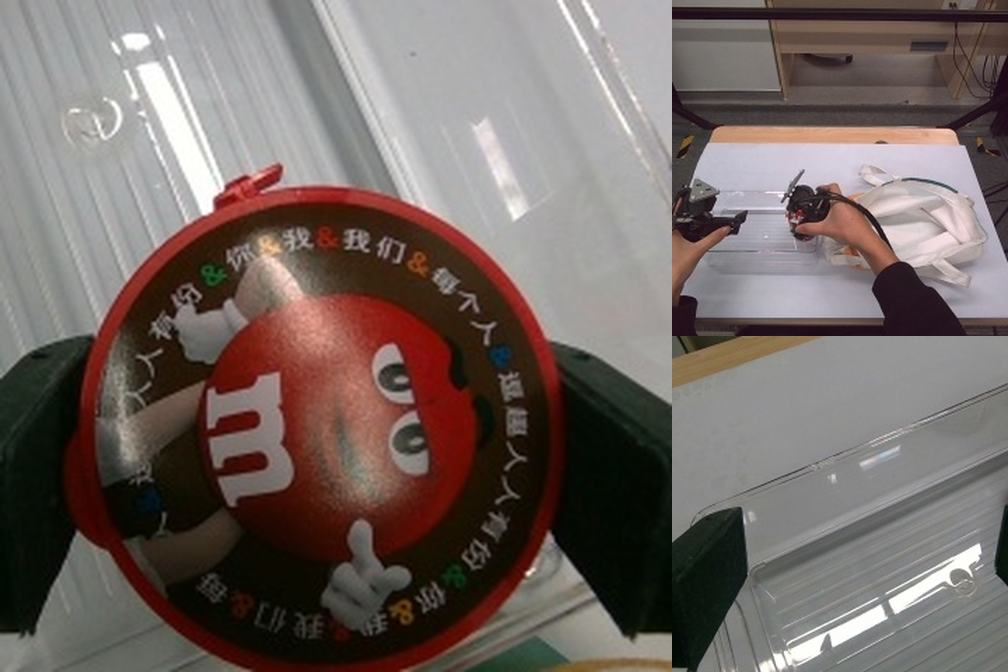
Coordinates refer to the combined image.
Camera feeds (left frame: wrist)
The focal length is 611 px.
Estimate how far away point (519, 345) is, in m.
0.07
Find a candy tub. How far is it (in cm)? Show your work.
Position in the image: (317, 432)
Edges: (155, 256), (492, 616)
Size in the image = √((492 - 155)² + (616 - 256)²) = 493 px
Physical size ≈ 5.4 cm
Depth = focal length · physical size / size in the image = 611 · 5.4 / 493 = 6.7 cm
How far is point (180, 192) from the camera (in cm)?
16.4
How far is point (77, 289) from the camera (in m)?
0.16
